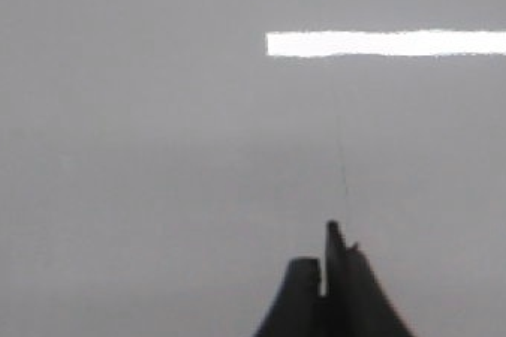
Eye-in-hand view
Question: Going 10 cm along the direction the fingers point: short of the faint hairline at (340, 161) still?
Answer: yes

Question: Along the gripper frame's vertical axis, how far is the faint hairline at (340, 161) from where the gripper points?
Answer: 5.3 cm down

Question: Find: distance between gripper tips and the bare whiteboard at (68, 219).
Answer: ~22.0 cm

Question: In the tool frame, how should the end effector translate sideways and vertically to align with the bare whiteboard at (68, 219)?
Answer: 10.8 cm left, 8.0 cm down

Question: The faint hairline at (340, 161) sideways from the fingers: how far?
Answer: 0.5 cm right

